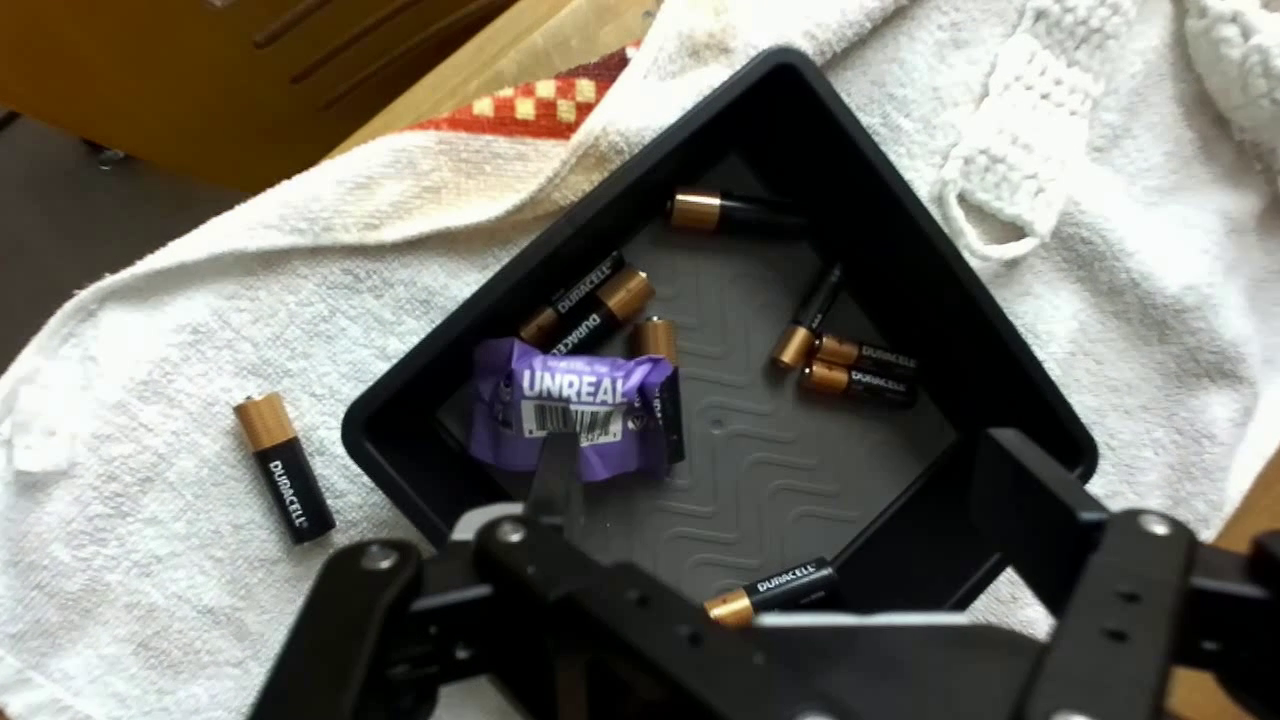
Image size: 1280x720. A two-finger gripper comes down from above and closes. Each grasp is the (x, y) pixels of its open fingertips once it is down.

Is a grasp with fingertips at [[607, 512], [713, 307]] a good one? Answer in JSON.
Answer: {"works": true}

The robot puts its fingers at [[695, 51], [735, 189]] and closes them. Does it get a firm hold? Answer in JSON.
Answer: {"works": true}

